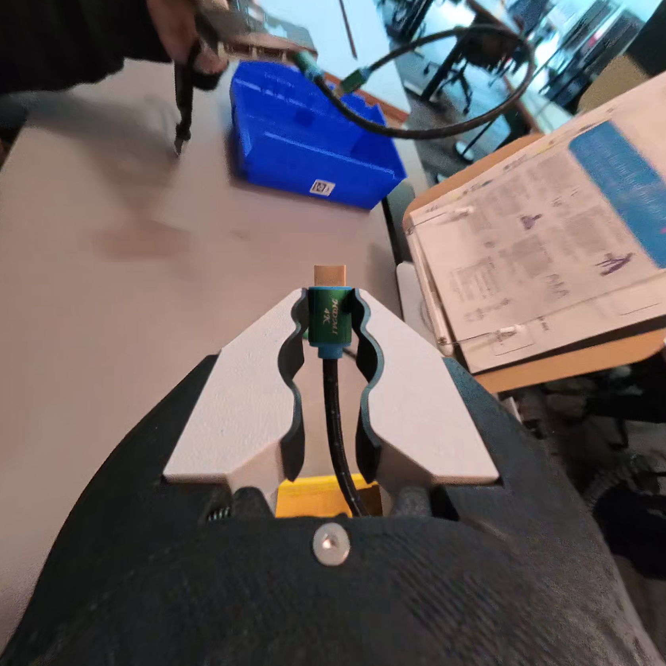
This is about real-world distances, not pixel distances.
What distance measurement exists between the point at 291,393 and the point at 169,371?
33.2cm

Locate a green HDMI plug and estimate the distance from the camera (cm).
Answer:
(329, 317), 13.9 cm

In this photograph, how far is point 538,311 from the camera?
0.40 m

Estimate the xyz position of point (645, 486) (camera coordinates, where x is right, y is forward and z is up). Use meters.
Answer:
(1.866, 1.968, -0.913)

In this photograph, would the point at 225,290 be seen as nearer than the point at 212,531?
No

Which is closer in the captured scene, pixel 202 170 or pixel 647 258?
pixel 647 258

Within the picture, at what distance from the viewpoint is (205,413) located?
76mm

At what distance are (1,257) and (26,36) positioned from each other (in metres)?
0.24

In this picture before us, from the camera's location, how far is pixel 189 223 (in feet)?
1.48

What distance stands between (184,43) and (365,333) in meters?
0.45

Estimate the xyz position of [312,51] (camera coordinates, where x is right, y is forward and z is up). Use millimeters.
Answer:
(-18, 270, 246)

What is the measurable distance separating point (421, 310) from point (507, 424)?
54.7 centimetres

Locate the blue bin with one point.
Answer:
(312, 146)

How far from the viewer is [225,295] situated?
17.05 inches

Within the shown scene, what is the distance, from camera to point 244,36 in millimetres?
237

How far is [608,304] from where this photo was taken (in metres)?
0.36

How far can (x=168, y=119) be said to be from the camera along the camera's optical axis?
51.3cm

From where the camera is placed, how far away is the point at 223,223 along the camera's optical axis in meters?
0.48

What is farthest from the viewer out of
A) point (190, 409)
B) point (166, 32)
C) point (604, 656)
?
point (166, 32)
